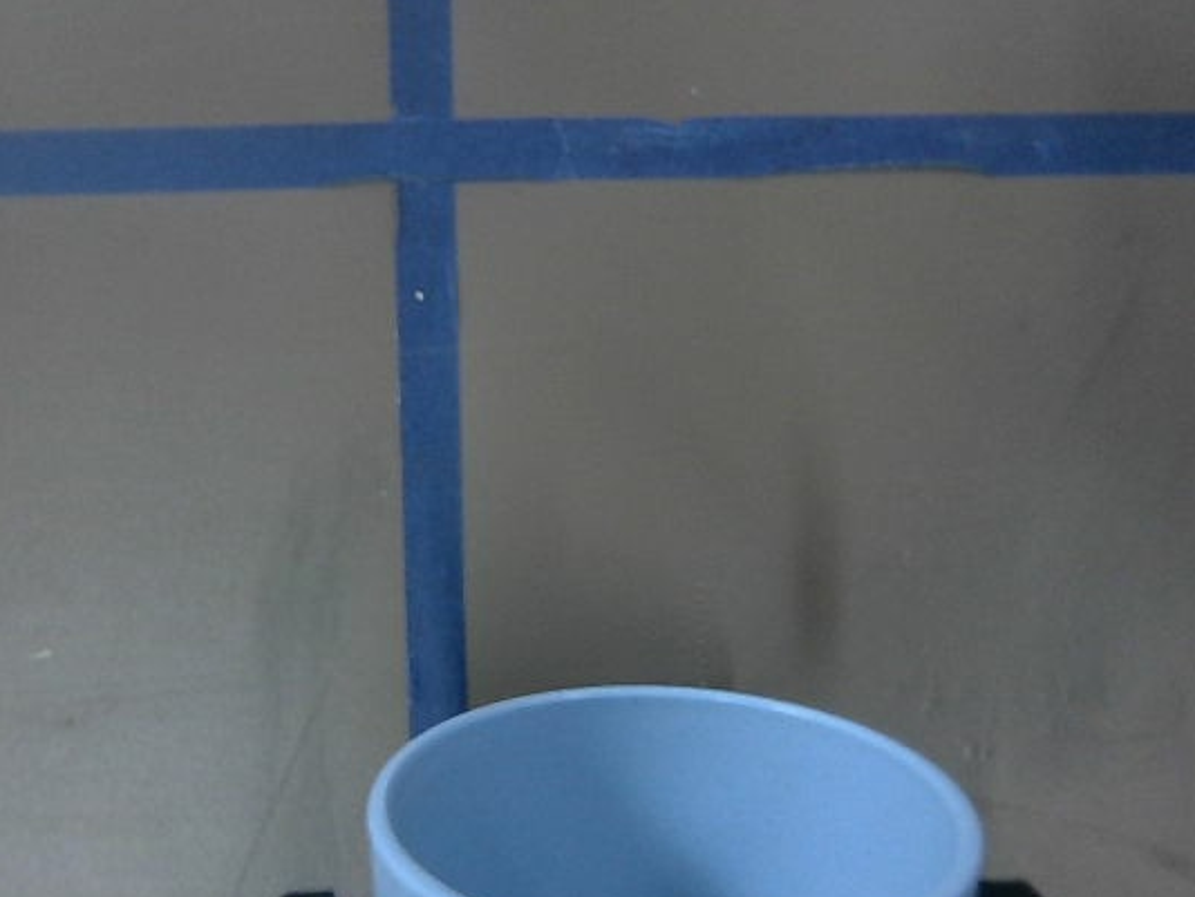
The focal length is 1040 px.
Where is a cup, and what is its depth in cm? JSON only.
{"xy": [634, 877], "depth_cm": 16.9}
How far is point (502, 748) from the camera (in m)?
0.167
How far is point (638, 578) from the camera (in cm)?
17.9
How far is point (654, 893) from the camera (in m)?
0.169
